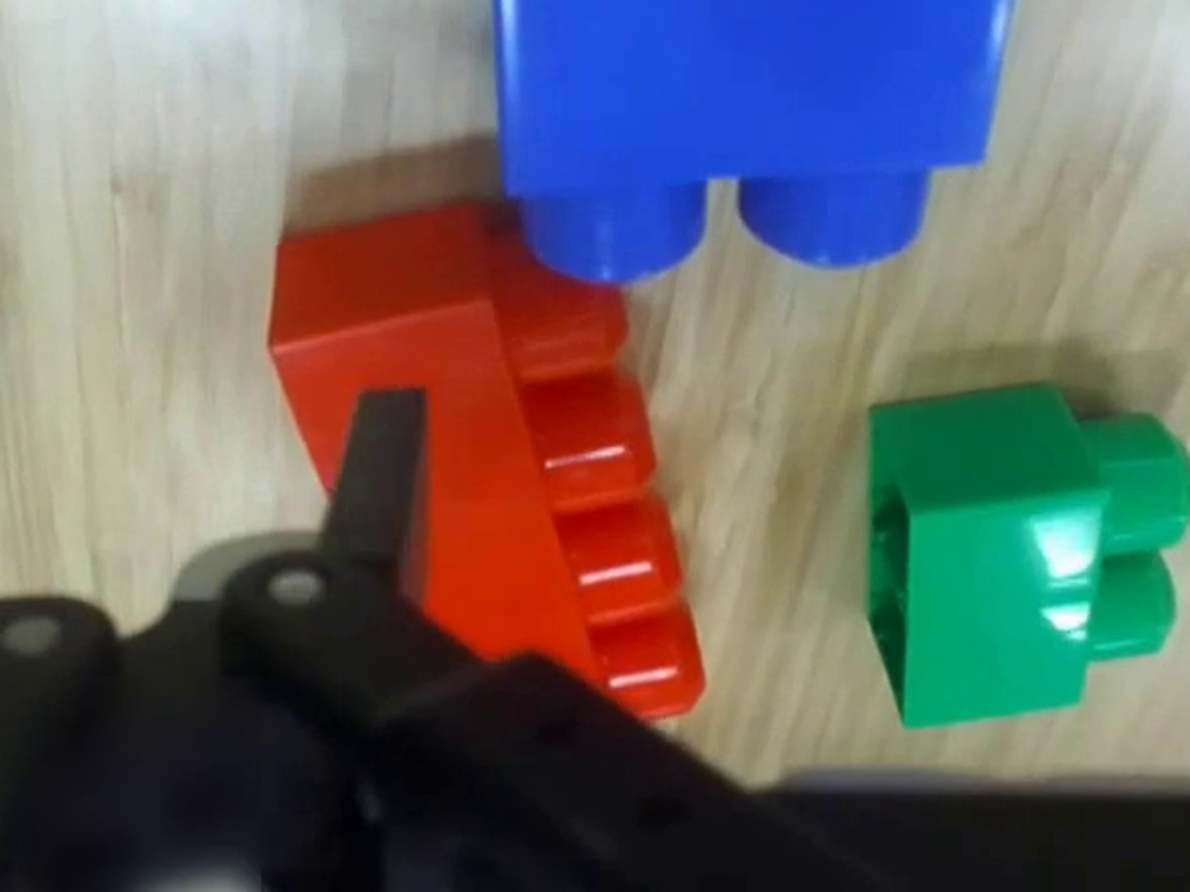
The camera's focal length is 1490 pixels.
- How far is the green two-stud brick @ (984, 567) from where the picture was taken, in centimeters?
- about 28.3 cm
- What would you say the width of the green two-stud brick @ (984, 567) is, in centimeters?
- about 6.4 cm
